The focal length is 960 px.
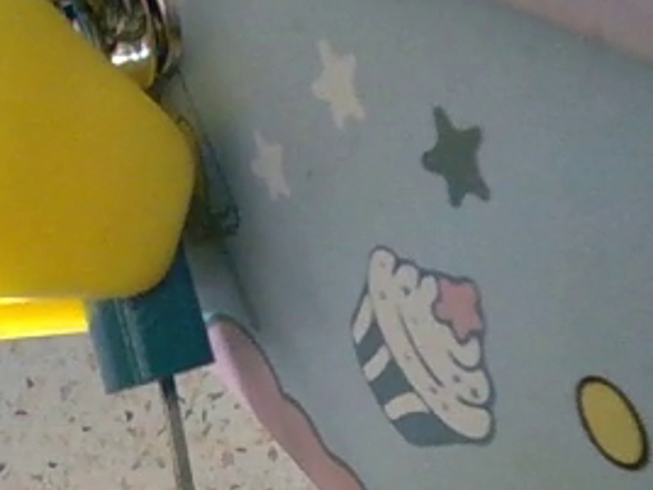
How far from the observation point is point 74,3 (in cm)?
9.8

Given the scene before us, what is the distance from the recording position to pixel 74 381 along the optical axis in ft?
0.72

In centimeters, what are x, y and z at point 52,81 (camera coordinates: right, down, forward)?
(-2.2, -1.3, 7.6)

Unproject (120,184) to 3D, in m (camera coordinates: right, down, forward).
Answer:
(-0.018, -0.005, 0.082)

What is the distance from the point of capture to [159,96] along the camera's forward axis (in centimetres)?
10.1

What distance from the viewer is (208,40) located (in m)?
0.09

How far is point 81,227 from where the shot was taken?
0.08 meters

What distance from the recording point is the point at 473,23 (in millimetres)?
66

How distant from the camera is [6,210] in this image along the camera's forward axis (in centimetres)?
7.3

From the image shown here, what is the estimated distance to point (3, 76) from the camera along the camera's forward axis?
7.2 cm

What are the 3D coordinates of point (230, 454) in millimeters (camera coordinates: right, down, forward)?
(-20, 44, 198)

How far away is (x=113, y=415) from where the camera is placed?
211mm
